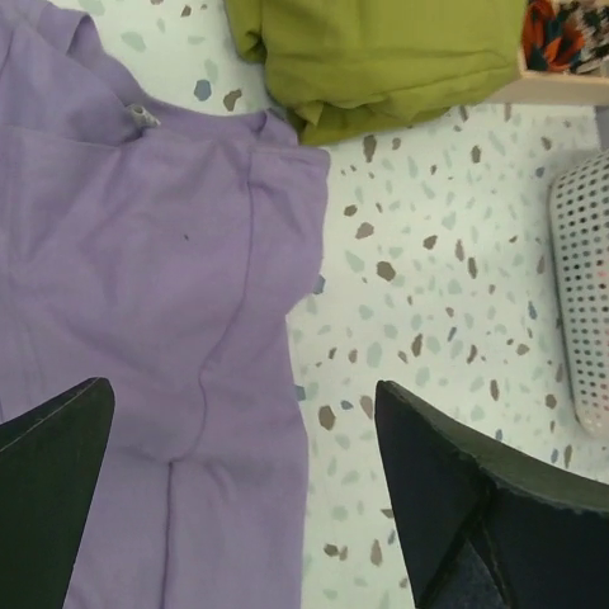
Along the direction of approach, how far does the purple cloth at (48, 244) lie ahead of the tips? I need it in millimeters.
129
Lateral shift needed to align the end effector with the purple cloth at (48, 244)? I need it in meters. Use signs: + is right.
-0.114
